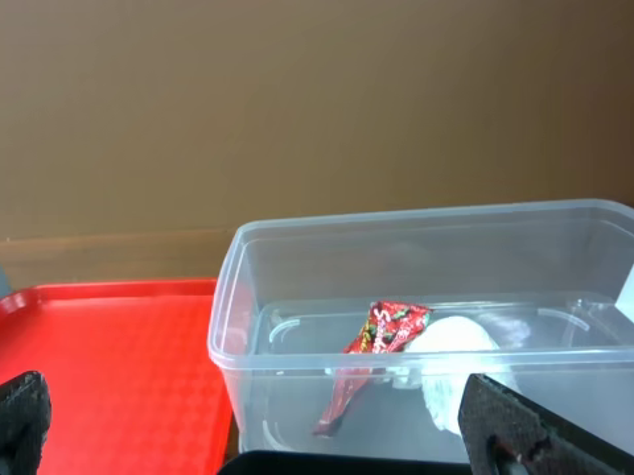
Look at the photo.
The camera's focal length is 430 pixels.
Prompt: Determine if the red snack wrapper is positioned left of the end effector.
Response: nope

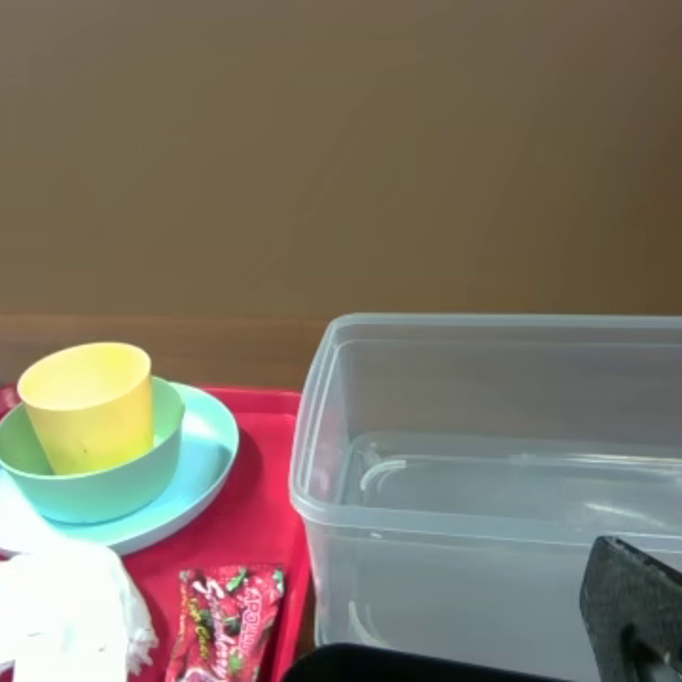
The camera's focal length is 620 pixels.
Prompt: Determine if the bowl at column 97, row 495 is positioned left of the end effector.
Response: yep

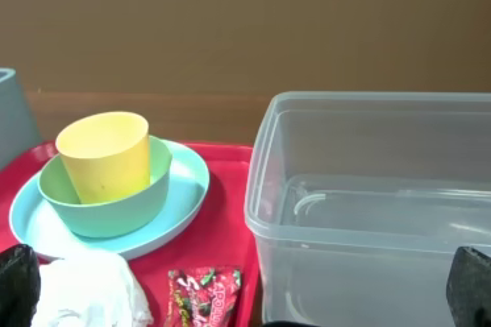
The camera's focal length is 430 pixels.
Prompt: Determine if the bowl at column 111, row 218 is positioned left of the end effector.
Response: yep

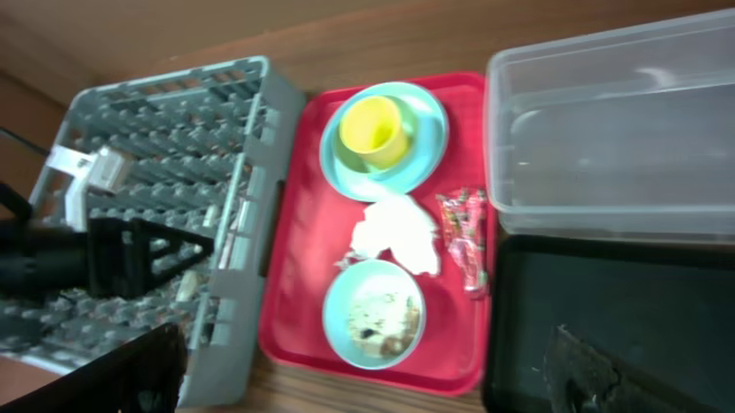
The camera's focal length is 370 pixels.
Prompt: Determine if the bowl at column 376, row 275 is positioned left of the end effector.
Response: nope

